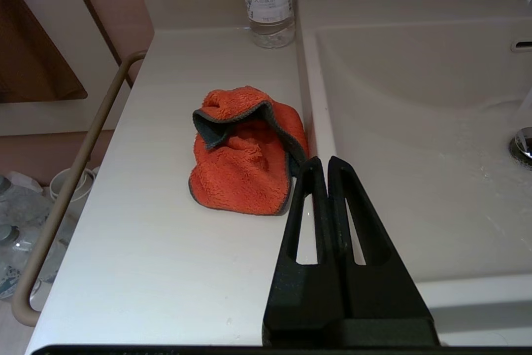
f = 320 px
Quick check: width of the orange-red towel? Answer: 4.1 in
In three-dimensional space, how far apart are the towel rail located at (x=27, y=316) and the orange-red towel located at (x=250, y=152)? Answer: 9.0 in
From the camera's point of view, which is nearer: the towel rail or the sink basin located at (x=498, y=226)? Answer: The towel rail
